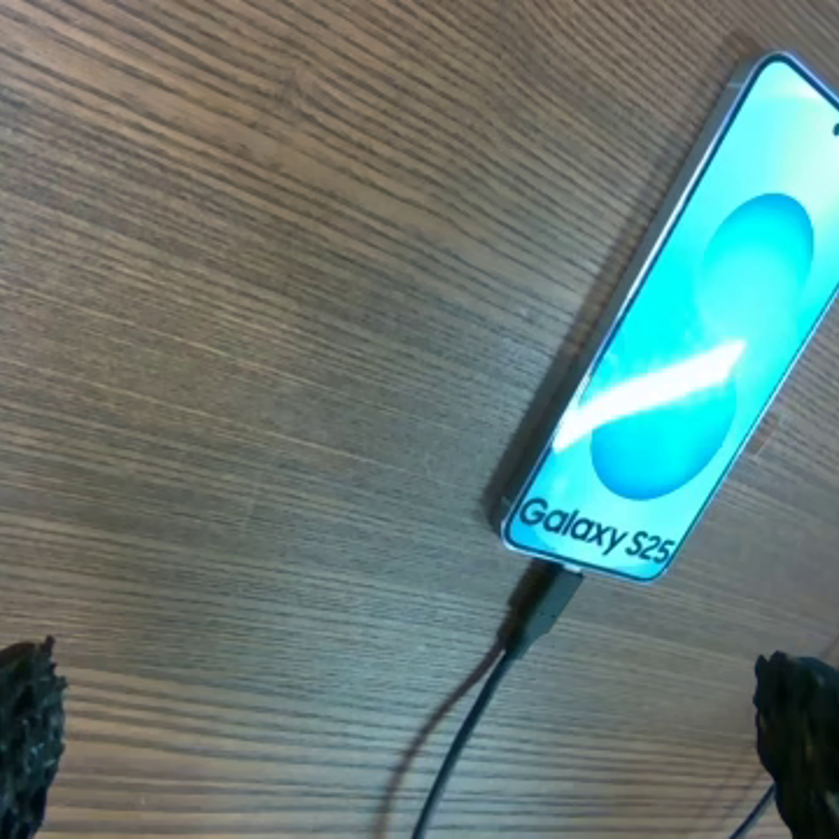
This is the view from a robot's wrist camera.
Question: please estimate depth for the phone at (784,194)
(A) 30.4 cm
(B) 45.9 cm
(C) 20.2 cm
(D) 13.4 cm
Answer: (C)

